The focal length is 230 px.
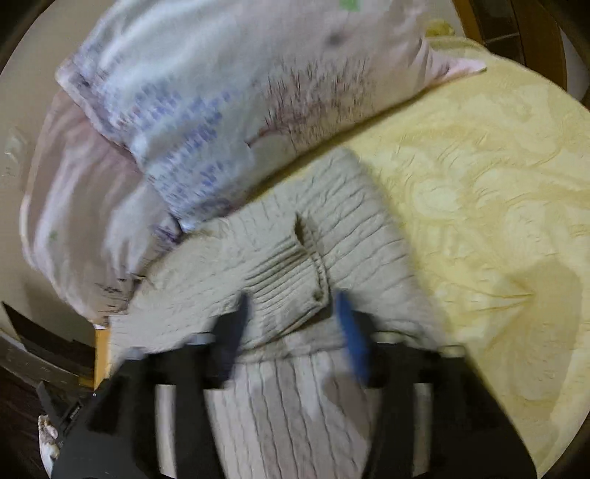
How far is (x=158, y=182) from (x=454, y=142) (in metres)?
0.31

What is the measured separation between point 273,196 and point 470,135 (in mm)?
199

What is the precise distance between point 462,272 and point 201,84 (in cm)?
24.9

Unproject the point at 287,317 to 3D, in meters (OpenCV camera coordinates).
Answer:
(-0.005, 0.050, 0.142)

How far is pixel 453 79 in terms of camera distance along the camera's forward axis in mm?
171

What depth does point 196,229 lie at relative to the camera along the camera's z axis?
0.27 m

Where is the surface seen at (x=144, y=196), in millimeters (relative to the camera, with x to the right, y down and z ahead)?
(-211, -63, 264)

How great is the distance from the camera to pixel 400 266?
11.4 cm

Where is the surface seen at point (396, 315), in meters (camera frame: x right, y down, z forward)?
(0.052, 0.038, 0.102)

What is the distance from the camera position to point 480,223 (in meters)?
0.11

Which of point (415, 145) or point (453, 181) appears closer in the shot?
point (453, 181)

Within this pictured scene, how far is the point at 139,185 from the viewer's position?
261 mm

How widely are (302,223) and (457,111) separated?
19.2 centimetres

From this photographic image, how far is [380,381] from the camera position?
6.2cm

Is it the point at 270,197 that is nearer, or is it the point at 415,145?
the point at 415,145

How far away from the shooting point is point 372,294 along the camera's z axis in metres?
0.12

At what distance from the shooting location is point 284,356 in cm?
13.6

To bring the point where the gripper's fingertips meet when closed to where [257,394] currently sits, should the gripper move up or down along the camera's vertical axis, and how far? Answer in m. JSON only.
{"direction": "down", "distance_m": 0.072}

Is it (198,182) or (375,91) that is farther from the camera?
(198,182)

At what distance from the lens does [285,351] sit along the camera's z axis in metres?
0.14

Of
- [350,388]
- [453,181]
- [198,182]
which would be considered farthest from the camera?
[198,182]

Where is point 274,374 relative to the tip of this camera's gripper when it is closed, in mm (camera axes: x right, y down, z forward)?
(-14, 54, 4)

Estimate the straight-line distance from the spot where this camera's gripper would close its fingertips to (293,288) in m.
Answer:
0.02

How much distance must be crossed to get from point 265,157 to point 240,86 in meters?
0.08

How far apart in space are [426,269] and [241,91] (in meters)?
0.20

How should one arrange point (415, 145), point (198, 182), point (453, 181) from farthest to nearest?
point (198, 182), point (415, 145), point (453, 181)

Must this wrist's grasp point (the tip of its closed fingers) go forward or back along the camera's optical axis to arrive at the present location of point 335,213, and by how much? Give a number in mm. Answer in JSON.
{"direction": "forward", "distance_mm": 26}
